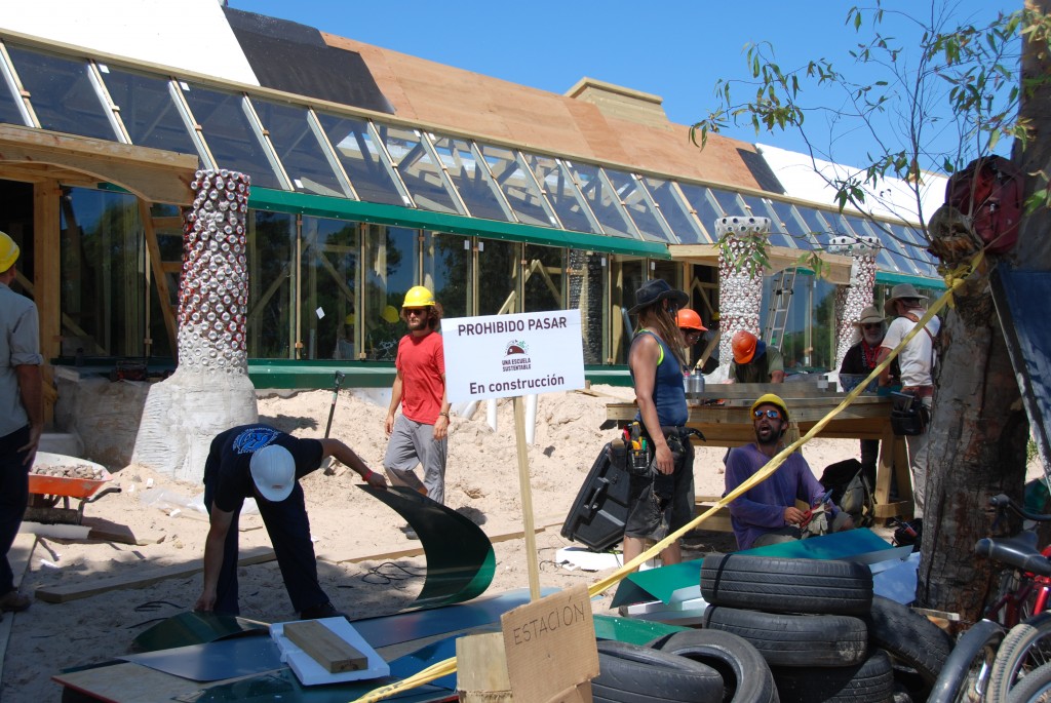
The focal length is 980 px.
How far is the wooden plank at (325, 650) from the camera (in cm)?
392.0
